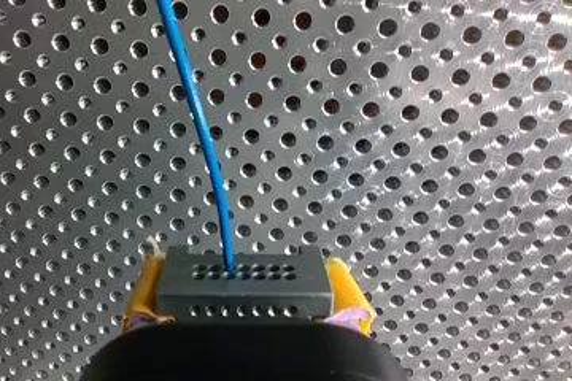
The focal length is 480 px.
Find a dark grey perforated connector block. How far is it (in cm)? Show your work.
Pixel: (278, 288)
Opposite edges: (159, 284), (328, 284)
Span in pixels = 328 − 159 = 169 px
Real span ≈ 3.9 cm
Distance from the camera = focal length × real span ÷ span in pixels = 480 × 3.9 ÷ 169 = 11.1 cm
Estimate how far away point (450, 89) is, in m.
0.241
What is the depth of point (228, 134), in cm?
26.0
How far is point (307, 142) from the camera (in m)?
0.259
